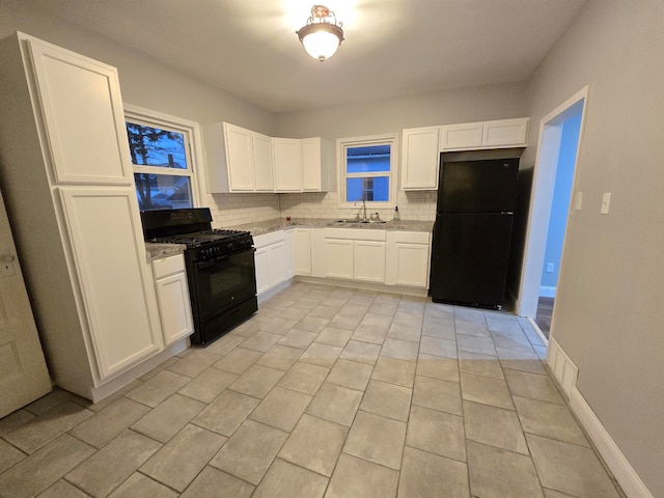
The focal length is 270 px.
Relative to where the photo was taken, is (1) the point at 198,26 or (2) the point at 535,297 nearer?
(1) the point at 198,26

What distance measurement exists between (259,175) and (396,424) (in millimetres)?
3209

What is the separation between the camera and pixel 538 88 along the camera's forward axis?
9.01ft

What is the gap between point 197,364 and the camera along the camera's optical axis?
2180 mm

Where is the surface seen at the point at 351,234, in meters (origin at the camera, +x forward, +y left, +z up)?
(3.68, -0.26, 0.19)

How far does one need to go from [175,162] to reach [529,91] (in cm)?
400

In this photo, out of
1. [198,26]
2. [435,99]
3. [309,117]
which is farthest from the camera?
[309,117]

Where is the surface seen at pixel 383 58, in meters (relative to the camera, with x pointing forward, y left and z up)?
(2.63, -0.49, 1.83)

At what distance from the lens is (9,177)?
1.60 meters

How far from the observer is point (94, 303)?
5.48 feet

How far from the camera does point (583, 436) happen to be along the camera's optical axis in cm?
148

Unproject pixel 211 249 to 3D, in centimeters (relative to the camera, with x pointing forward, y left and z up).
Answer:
(239, 106, 0)

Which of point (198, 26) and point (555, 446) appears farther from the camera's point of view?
point (198, 26)

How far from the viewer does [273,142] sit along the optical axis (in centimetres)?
388

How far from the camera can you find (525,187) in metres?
3.01

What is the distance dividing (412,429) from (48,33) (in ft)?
11.5

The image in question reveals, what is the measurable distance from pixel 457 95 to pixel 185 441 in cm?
430

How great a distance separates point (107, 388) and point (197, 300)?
795 millimetres

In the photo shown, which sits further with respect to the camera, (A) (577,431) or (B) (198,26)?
(B) (198,26)

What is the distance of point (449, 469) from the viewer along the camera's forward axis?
132 cm

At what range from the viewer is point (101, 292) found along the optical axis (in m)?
1.70

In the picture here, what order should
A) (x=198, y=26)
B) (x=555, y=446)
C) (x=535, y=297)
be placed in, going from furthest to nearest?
(x=535, y=297)
(x=198, y=26)
(x=555, y=446)

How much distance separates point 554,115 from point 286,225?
9.99 ft
